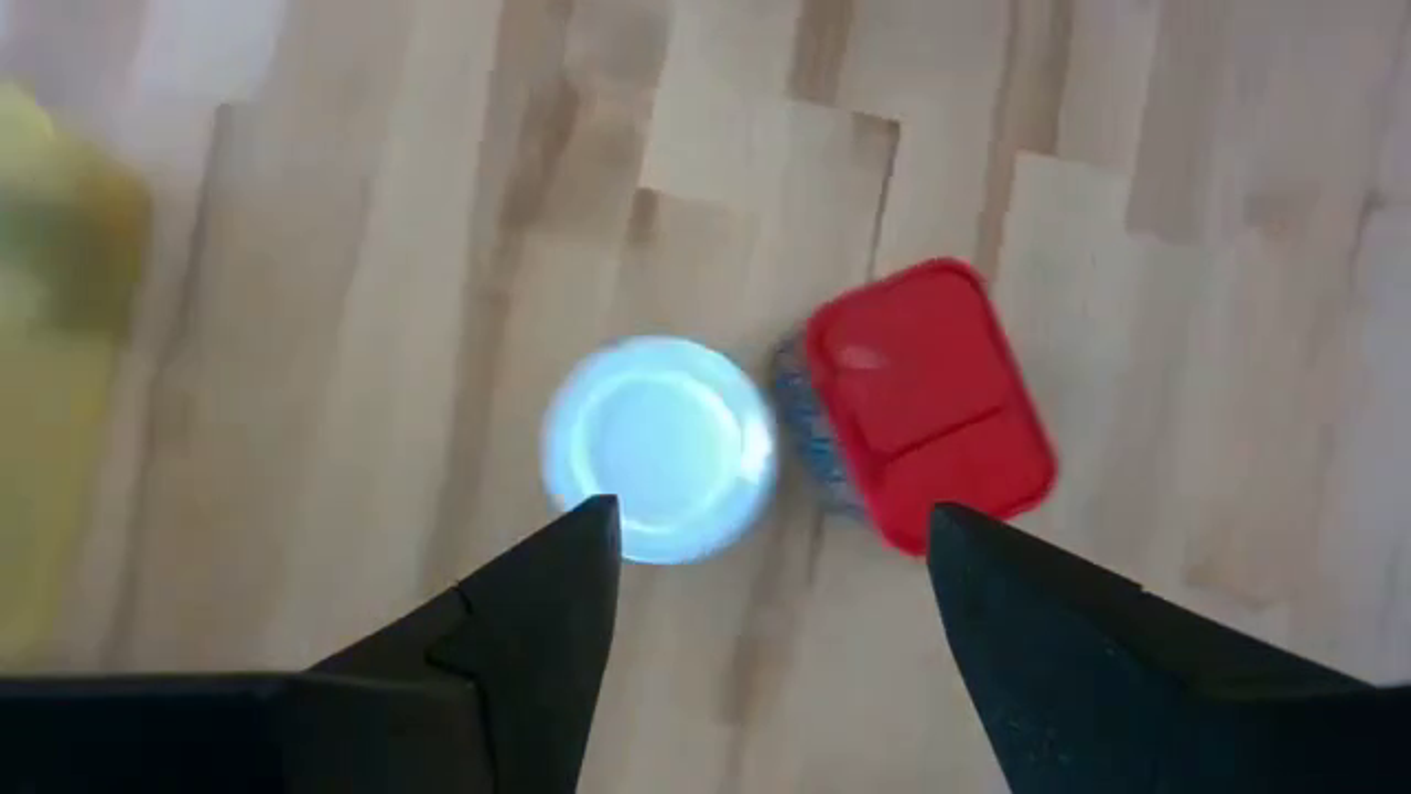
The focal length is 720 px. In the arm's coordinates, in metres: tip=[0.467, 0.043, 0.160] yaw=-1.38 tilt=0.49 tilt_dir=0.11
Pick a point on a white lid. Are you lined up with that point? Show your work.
White lid: at (658, 422)
Going straight down, the gripper lands at: (756, 524)
Offset right in the picture ≈ -0.020 m
Offset up in the picture ≈ 0.020 m
Picture right, in the arm's axes = (cos(yaw), sin(yaw)) = (cos(-1.38), sin(-1.38)) = (0.190, -0.982)
Picture up, in the arm's axes = (-sin(yaw), cos(yaw)) = (0.982, 0.190)
Move = offset right × picture right + offset up × picture up = -0.020 × (0.190, -0.982) + 0.020 × (0.982, 0.190) = (0.016, 0.023) m
Goal = tip + move = (0.467, 0.043) + (0.016, 0.023) = (0.483, 0.066) m
Length of the move = √(0.016² + 0.023²) = 0.028 m
Lined up (within 0.02 m)? 0.028 ≥ 0.02, so no
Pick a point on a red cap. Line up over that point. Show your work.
Red cap: at (913, 371)
Going straight down, the gripper lands at: (756, 524)
Offset right in the picture ≈ 0.040 m
Offset up in the picture ≈ 0.035 m
Picture right, in the arm's axes = (cos(yaw), sin(yaw)) = (cos(-1.38), sin(-1.38)) = (0.190, -0.982)
Picture up, in the arm's axes = (-sin(yaw), cos(yaw)) = (0.982, 0.190)
Move = offset right × picture right + offset up × picture up = 0.040 × (0.190, -0.982) + 0.035 × (0.982, 0.190) = (0.042, -0.033) m
Goal = tip + move = (0.467, 0.043) + (0.042, -0.033) = (0.509, 0.010) m
Length of the move = √(0.042² + (-0.033)²) = 0.053 m
Lined up already (within 0.02 m)? 0.053 ≥ 0.02, so no
